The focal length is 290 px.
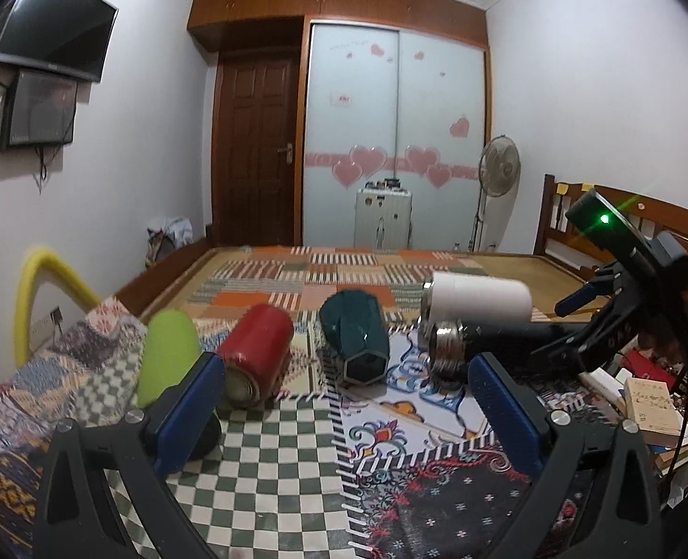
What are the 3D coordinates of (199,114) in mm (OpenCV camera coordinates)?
(-1385, -1562, 2207)

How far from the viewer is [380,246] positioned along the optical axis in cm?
190.5

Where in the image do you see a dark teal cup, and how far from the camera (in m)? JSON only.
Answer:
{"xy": [357, 340], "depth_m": 0.259}

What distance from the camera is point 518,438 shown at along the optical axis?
66 mm

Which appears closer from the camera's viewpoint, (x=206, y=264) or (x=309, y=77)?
(x=206, y=264)

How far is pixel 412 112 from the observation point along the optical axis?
1.923 metres

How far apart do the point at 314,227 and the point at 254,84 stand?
1590 millimetres

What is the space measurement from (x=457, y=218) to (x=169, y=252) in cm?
218.1

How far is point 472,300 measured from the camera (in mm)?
307

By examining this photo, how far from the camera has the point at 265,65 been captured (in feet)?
7.113

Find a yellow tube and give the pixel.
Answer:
(30,288)

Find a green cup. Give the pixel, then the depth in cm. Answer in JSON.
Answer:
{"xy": [167, 354], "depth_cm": 20.3}

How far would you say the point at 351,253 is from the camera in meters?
1.356

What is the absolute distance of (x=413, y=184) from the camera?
6.989 ft

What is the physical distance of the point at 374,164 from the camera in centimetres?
206.9

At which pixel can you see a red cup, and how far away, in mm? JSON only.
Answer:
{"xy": [254, 352], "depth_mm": 232}

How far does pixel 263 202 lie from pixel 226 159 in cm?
57.8

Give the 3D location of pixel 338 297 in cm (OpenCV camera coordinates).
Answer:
(-0.6, 1.9, 31.3)

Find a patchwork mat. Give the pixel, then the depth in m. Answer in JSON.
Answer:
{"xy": [347, 274], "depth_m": 1.095}

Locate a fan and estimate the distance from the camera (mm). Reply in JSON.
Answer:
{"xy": [498, 165], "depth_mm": 1588}

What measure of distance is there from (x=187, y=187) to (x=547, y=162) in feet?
9.097

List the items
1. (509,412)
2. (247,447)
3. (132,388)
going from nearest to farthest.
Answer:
1. (509,412)
2. (247,447)
3. (132,388)

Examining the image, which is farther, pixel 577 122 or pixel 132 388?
pixel 577 122
